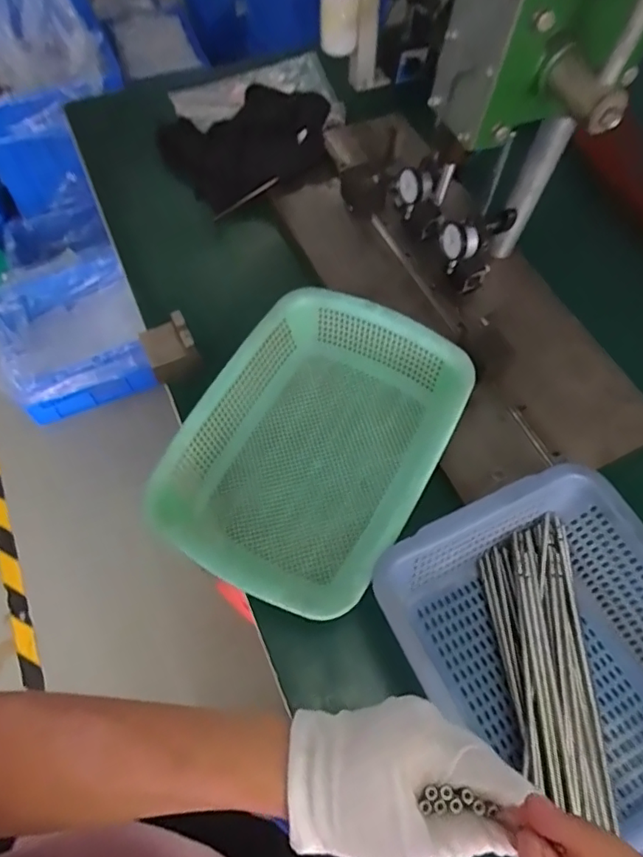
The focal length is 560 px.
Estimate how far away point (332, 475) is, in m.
0.502
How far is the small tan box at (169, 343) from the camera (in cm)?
62.1
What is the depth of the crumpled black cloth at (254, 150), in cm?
75.7
